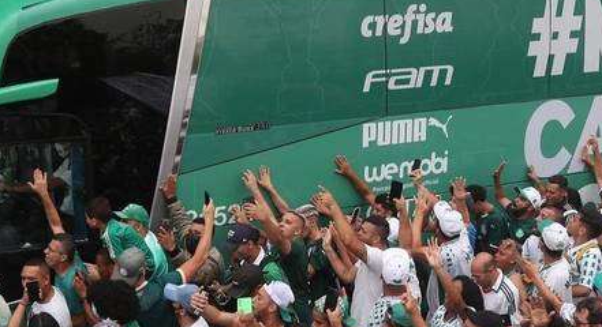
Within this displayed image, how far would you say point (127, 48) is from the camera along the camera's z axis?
767cm

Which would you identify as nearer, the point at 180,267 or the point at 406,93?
the point at 180,267

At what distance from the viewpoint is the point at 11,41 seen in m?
7.21

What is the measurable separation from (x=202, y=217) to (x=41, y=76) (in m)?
1.70

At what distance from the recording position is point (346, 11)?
8639 mm

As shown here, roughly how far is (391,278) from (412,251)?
44.8 inches

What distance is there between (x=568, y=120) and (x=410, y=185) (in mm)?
2010

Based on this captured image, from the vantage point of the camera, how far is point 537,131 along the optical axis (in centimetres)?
990

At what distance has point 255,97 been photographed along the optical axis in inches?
324

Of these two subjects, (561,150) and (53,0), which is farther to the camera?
(561,150)

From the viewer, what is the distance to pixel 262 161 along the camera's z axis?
8.36 meters

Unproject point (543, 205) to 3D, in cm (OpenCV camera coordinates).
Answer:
(207, 36, 858)

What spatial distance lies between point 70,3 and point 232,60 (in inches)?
54.5

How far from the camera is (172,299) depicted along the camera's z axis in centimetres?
598

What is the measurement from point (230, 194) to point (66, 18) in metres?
1.96

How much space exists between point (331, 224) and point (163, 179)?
1.38 metres

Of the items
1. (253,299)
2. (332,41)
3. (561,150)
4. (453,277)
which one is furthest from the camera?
(561,150)

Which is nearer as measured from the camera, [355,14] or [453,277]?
[453,277]

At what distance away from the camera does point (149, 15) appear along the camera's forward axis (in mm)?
7747

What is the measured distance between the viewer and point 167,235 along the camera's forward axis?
7477mm

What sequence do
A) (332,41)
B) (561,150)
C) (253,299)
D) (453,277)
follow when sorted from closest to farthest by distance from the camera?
(253,299) < (453,277) < (332,41) < (561,150)

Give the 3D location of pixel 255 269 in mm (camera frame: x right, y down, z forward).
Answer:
(-290, 680, 6423)

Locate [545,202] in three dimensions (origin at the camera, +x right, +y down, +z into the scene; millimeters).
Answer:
(2105, 335, 8655)
